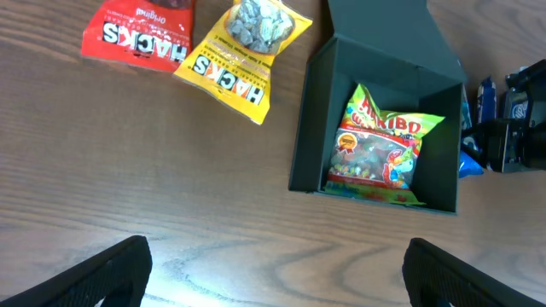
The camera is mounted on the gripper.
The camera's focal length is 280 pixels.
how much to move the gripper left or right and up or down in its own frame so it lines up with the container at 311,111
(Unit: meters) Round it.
Right 0.05 m; down 0.03 m.
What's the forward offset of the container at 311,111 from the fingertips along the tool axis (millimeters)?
258 mm.
